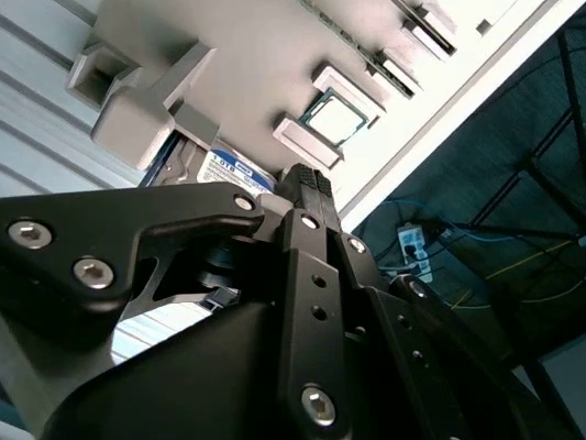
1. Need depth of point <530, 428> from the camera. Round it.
The range from the camera to point <530, 428> is 0.09 m.
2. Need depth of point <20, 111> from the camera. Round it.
The range from the camera to point <20, 111> is 0.34 m.
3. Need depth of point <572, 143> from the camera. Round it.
The range from the camera to point <572, 143> is 1.21 m.
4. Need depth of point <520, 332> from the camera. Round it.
The range from the camera to point <520, 332> is 1.42 m.
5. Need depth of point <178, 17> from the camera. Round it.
The range from the camera to point <178, 17> is 0.30 m.
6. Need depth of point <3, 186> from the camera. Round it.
The range from the camera to point <3, 186> is 0.38 m.
